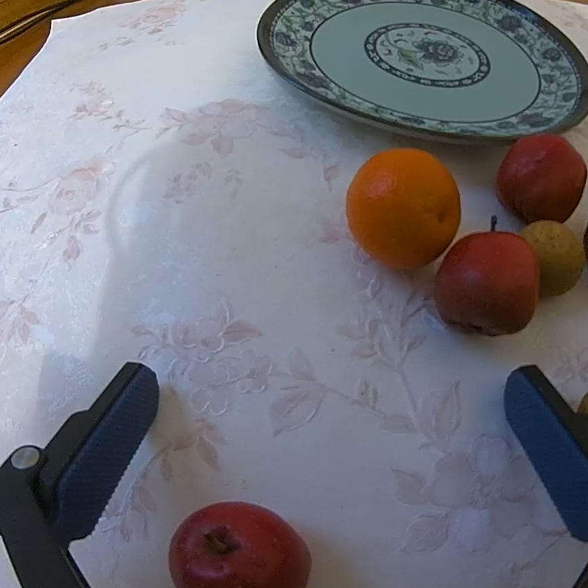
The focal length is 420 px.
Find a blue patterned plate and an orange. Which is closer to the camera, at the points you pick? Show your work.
Blue patterned plate: pixel (424, 55), depth ≈ 19.9 cm
Orange: pixel (402, 197), depth ≈ 11.3 cm
Compare the depths: 11.3 < 19.9
Closer: orange
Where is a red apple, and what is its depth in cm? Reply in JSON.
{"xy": [542, 172], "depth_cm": 12.4}
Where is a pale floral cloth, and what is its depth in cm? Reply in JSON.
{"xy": [148, 200], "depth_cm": 15.0}
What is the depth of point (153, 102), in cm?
18.6
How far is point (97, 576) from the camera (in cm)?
7.5
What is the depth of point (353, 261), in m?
0.133
